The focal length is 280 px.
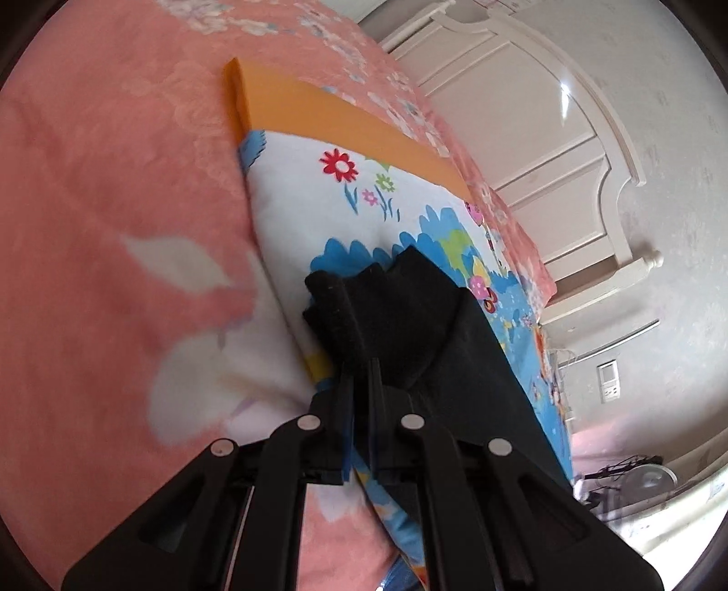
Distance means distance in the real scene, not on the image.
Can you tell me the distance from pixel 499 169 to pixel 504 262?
516 millimetres

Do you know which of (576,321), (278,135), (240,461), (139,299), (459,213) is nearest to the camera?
(240,461)

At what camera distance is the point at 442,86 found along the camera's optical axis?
91.2 centimetres

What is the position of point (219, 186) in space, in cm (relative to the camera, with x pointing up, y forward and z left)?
(6.5, 13.8, 8.3)

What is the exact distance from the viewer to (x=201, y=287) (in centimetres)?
11.1

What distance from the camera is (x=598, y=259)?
709 millimetres

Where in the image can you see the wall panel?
[609,383]

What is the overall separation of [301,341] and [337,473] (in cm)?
8.3

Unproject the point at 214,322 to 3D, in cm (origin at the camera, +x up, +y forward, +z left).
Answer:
(-1.0, 11.0, 6.5)

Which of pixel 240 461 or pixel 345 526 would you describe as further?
pixel 345 526

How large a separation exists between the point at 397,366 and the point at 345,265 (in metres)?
0.073

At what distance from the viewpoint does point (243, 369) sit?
11.2 cm

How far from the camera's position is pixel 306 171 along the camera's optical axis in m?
0.186

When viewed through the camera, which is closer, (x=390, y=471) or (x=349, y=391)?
(x=390, y=471)

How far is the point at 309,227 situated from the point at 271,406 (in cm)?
11.0

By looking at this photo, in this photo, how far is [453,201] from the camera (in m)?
0.434

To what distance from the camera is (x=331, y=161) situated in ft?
0.693

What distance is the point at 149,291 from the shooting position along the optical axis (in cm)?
9.2
